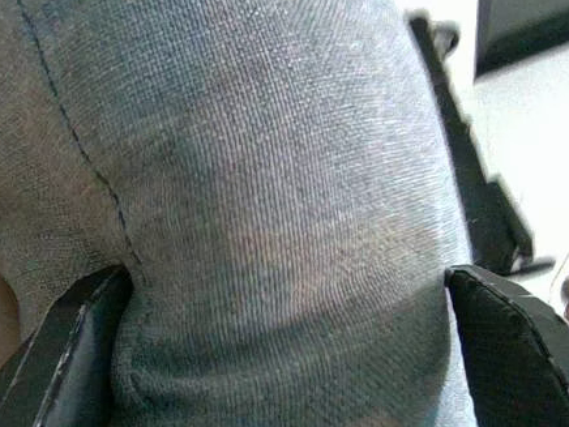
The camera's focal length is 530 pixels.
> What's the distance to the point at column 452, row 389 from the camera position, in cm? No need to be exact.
10
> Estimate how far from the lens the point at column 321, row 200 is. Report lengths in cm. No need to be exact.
9
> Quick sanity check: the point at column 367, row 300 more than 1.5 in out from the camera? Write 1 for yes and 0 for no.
1
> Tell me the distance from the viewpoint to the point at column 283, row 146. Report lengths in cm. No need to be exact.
8
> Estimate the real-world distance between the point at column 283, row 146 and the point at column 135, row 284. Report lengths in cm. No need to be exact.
4
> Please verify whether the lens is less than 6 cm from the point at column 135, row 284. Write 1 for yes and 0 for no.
0
